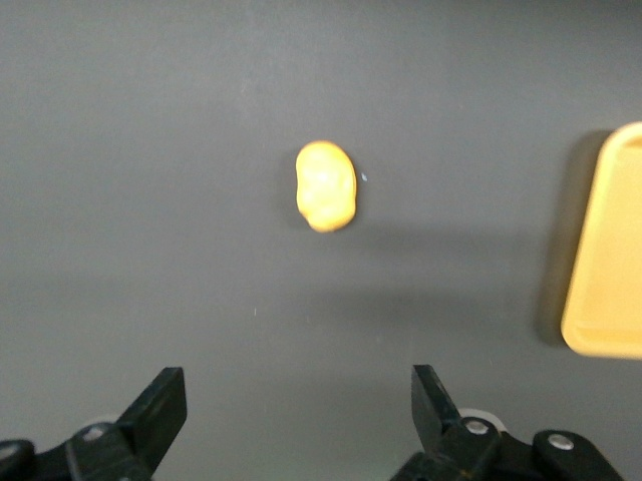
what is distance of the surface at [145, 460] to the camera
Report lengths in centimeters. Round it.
Approx. 12 cm
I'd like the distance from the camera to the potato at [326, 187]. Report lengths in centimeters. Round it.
Approx. 40 cm
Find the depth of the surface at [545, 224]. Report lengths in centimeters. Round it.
Approx. 44 cm
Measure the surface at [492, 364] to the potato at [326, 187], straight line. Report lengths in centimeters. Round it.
Approx. 32 cm
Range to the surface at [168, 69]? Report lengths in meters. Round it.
Approx. 0.42 m
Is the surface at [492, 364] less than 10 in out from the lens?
Nope
